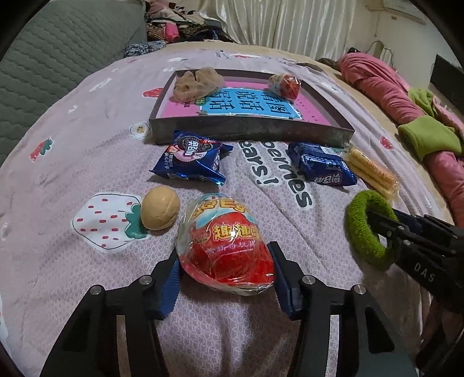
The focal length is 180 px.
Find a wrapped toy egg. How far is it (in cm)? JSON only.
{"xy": [226, 241], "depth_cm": 8.5}
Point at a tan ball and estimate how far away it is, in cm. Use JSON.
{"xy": [159, 212], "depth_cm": 12.1}
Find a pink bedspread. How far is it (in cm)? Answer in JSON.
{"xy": [87, 162], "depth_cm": 16.1}
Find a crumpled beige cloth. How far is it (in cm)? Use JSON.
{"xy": [197, 83], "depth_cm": 25.5}
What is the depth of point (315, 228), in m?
0.14
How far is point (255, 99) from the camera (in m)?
0.29
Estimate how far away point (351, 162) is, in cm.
18.7
